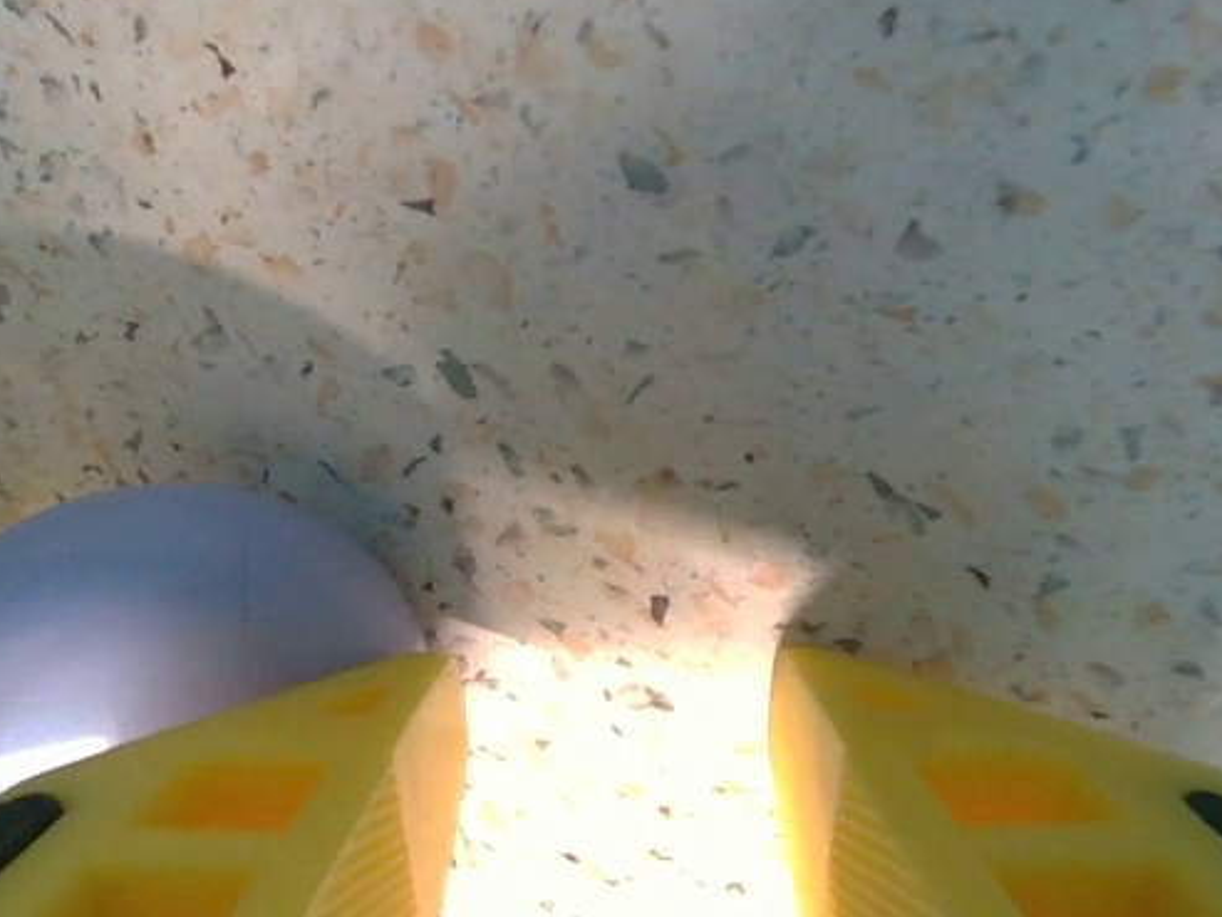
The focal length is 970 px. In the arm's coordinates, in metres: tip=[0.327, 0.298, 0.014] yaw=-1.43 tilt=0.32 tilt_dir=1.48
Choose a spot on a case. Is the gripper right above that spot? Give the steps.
Case: at (127, 660)
Where the gripper would land: (626, 663)
Gap right in the picture ≈ -0.036 m
Gap up in the picture ≈ 0.013 m
Picture right, in the arm's axes = (cos(yaw), sin(yaw)) = (cos(-1.43), sin(-1.43)) = (0.140, -0.990)
Picture up, in the arm's axes = (-sin(yaw), cos(yaw)) = (0.990, 0.140)
Move = gap right × picture right + gap up × picture up = -0.036 × (0.140, -0.990) + 0.013 × (0.990, 0.140) = (0.008, 0.037) m
Goal = tip + move = (0.327, 0.298) + (0.008, 0.037) = (0.335, 0.335) m
Distance to move = √(0.008² + 0.037²) = 0.038 m
Lined up (within 0.02 m)? 0.038 ≥ 0.02, so no
